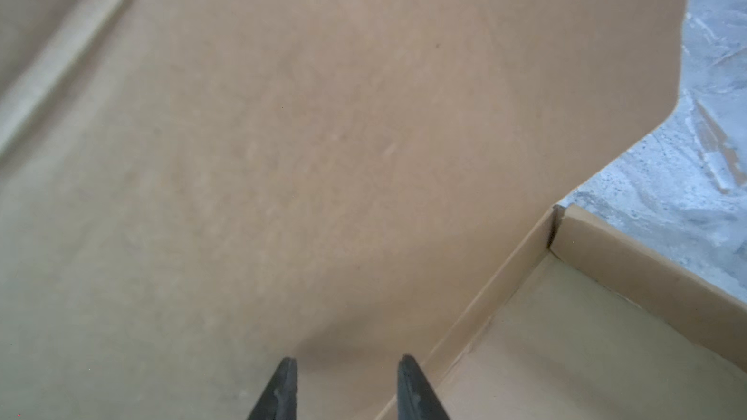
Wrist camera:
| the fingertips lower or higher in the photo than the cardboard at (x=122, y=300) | lower |
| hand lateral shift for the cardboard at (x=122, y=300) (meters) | left 0.049 |
